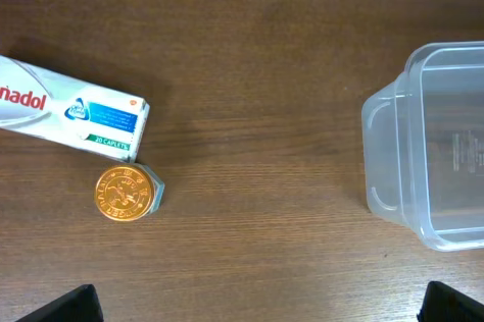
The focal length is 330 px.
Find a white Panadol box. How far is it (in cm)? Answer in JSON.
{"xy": [26, 100], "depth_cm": 23.9}
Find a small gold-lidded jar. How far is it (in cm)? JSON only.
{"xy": [128, 193], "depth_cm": 22.6}
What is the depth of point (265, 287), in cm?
29.4
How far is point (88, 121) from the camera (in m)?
0.24
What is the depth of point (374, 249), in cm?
30.8
